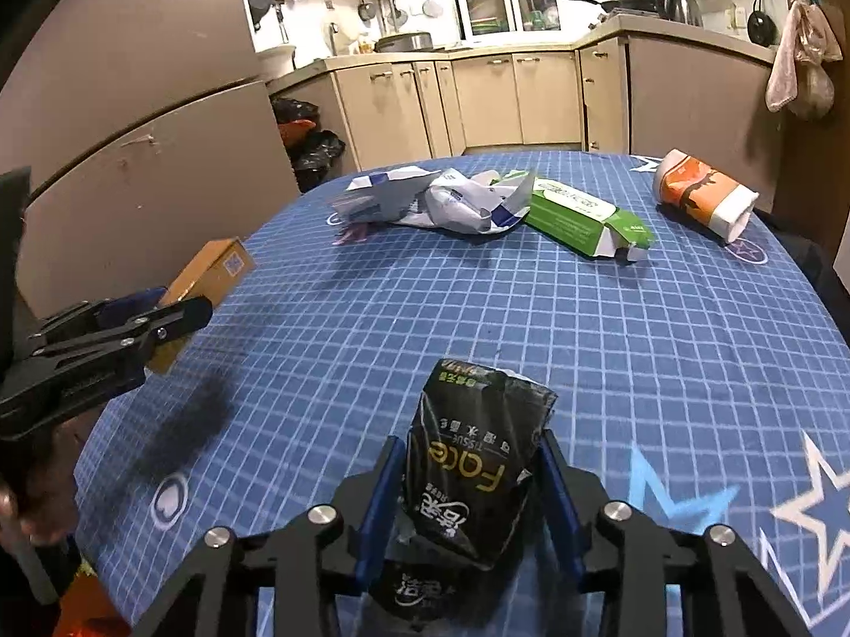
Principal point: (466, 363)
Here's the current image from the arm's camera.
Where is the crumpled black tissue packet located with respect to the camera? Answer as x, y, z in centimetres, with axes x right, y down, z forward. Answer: [0.1, 3.4, 10.5]
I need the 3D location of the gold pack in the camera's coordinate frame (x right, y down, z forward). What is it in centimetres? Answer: [-14.4, -4.6, 16.1]
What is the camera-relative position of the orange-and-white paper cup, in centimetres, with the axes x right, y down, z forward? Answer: [18.1, -12.5, 21.7]
